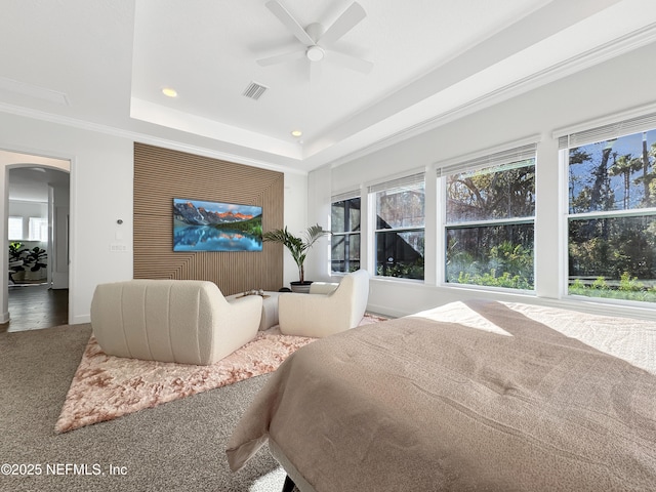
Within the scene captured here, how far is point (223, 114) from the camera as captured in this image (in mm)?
3979

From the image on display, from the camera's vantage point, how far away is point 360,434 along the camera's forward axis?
0.68m

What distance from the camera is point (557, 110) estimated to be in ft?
8.89

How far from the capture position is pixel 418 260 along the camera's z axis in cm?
413

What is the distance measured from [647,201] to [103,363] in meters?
4.73

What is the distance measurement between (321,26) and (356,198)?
299 cm

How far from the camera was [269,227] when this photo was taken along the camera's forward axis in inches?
214

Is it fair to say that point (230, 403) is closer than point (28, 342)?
Yes

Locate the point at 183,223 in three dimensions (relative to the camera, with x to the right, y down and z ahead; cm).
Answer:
(-229, -35, 450)

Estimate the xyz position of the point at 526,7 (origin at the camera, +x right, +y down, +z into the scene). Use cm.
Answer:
(152, -182, 216)

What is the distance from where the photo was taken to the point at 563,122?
2.68 meters

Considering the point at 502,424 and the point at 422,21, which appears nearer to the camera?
the point at 502,424

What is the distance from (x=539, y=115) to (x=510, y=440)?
3335 mm

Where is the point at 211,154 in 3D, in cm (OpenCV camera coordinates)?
(-195, -153, 472)

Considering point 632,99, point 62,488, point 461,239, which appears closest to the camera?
point 62,488

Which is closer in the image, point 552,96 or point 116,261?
point 552,96

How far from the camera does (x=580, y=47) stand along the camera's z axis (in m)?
2.27

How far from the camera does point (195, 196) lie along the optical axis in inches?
181

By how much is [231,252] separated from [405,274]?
2.98 meters

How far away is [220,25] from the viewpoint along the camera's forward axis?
2377 mm

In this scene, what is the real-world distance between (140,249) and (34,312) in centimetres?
214

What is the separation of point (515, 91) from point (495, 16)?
92 centimetres

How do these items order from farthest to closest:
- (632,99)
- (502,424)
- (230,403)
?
(632,99) → (230,403) → (502,424)
